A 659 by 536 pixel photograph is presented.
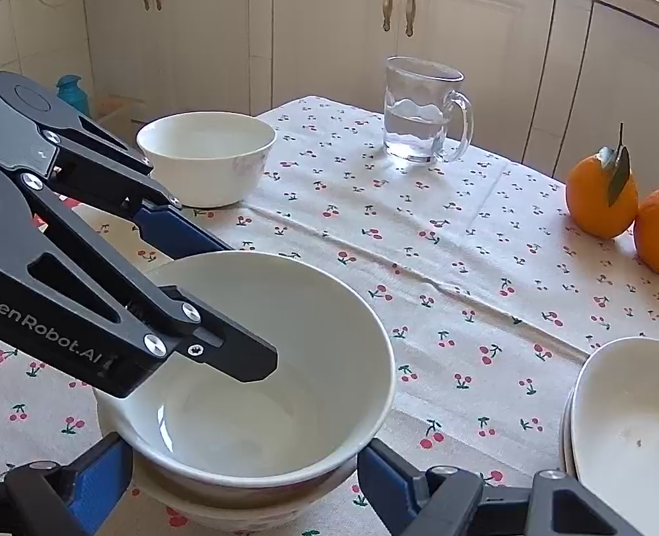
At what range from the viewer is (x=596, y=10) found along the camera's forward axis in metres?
0.867

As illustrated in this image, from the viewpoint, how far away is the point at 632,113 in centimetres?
94.0

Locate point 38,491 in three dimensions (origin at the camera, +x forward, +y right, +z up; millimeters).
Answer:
(71, -52, -40)

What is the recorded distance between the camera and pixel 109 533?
6.63 inches

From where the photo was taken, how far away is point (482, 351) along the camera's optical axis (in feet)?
0.946

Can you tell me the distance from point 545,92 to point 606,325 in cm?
89.3

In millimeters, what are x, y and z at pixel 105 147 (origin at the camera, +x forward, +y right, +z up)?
(180, -88, 51)

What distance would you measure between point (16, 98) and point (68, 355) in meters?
0.110

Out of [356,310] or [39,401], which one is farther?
[39,401]

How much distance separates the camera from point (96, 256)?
0.119 metres

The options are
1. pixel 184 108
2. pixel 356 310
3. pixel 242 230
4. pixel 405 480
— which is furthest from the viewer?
pixel 184 108

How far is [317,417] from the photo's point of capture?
17.2cm

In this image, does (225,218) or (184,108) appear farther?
(184,108)

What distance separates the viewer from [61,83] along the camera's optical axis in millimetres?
1402

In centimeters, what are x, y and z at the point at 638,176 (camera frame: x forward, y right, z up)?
(100.0, 74.8, 23.9)

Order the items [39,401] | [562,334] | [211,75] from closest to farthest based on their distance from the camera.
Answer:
[39,401]
[562,334]
[211,75]

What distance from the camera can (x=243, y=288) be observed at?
187 mm

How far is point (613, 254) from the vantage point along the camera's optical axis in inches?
16.39

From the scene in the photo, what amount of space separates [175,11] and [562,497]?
1.658 meters

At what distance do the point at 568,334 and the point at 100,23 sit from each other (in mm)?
1849

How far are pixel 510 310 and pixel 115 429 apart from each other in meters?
0.277

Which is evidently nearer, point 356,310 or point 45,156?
point 45,156

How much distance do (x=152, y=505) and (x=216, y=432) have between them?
0.055 m
